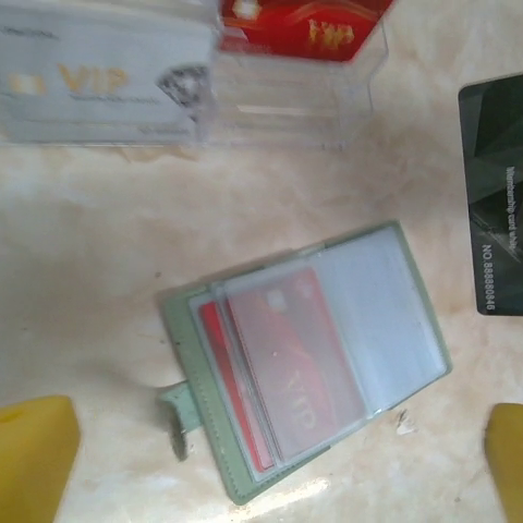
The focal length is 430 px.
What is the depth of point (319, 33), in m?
0.23
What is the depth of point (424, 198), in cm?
30.0
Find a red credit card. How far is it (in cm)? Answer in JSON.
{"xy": [308, 391], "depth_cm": 22.2}
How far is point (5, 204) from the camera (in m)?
0.18
